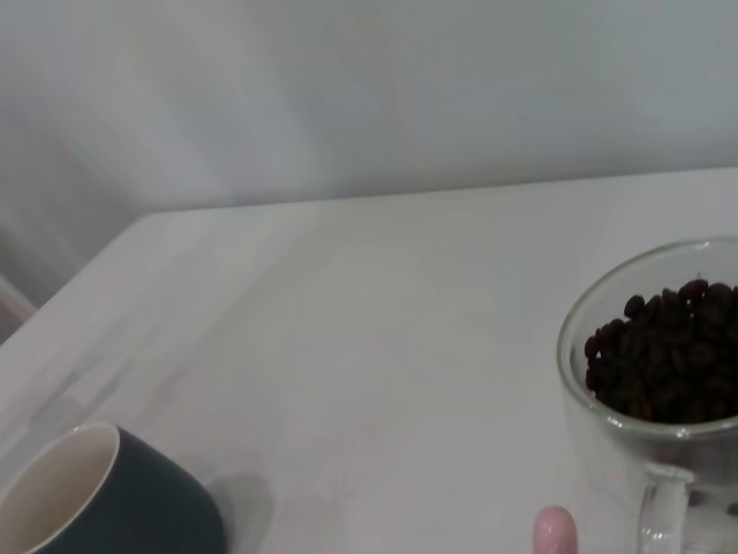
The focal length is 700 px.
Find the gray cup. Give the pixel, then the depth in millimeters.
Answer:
(110,502), 355 millimeters

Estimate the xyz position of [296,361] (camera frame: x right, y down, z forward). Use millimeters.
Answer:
(-60, 62, 520)

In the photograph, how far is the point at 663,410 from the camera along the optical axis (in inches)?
11.32

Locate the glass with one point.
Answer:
(646, 463)

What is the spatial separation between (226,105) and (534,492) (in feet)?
1.47

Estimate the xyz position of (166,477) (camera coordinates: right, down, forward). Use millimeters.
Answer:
(-119, 112, 397)

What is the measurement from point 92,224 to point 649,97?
0.77m

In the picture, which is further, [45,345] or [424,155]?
[45,345]

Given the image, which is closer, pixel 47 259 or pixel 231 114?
pixel 231 114

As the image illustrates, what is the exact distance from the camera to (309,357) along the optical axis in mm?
516

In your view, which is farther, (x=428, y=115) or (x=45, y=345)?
(x=45, y=345)

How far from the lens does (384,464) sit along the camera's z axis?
0.41 meters

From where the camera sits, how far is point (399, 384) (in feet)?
1.49

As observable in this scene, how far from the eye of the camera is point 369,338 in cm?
49.9

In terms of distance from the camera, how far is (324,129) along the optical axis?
1.996 ft

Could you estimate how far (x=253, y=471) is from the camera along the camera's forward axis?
0.46m

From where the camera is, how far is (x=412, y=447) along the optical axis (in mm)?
412

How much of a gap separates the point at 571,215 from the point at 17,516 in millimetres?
388

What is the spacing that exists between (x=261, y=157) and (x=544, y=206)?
29.9cm
